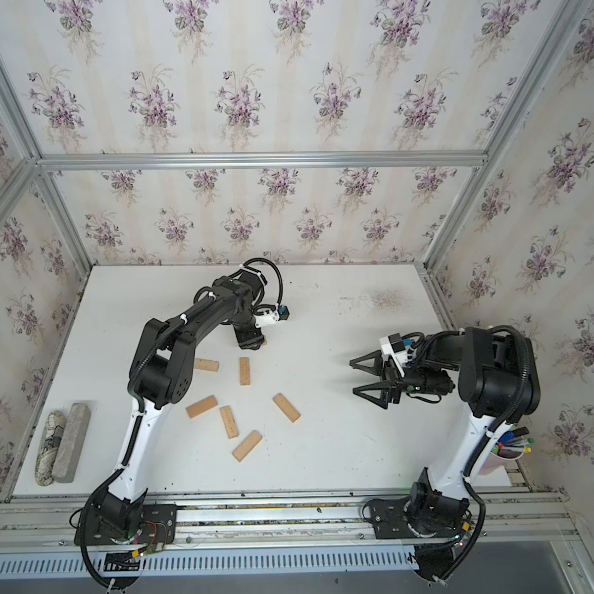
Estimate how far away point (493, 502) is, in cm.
78.8
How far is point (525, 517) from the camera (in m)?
0.772
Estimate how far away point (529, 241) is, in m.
0.866
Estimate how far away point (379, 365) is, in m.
0.878
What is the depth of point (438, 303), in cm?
116.9
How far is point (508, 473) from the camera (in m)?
0.830
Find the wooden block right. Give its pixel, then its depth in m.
(285, 405), 0.913 m
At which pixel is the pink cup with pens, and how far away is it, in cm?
(510, 445), 76.6 cm
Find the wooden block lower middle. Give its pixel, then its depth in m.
(230, 426), 0.873 m
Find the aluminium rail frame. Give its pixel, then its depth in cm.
(535, 522), 75.2 cm
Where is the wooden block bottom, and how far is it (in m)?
(241, 451), 0.837 m
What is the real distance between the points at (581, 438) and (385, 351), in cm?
42.3
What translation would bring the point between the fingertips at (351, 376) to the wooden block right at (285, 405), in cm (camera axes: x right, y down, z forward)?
-14.8, 8.7, 6.8
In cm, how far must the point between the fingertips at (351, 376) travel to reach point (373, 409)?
8.7
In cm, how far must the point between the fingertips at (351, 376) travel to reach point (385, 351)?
10.8
